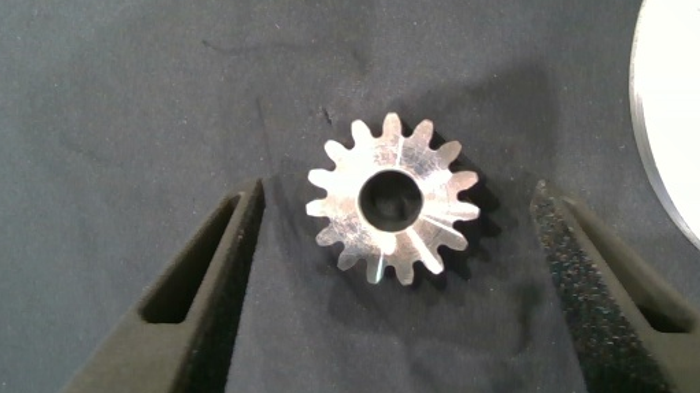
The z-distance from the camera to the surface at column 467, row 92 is 126 mm.
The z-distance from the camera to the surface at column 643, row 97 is 114 mm.
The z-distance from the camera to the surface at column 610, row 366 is 81 mm.
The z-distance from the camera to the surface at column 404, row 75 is 128 mm.
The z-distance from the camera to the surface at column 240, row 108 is 136 mm.
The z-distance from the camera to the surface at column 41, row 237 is 150 mm.
